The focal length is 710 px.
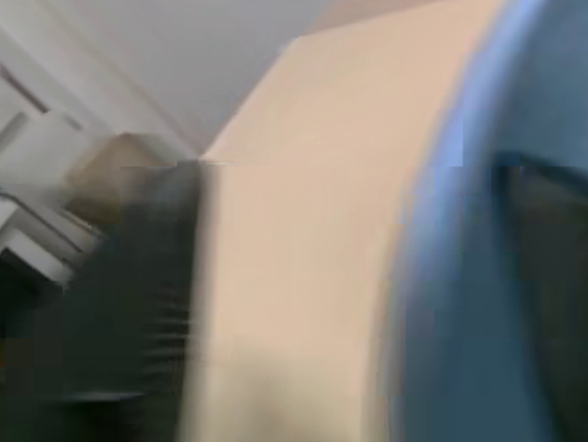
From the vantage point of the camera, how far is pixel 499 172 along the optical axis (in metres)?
0.089

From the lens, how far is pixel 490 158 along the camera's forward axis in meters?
0.092

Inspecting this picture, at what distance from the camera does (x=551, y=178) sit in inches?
3.44

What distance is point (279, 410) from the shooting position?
1.284 ft

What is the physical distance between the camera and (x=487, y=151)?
9.3 centimetres

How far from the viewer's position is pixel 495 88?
9.3cm
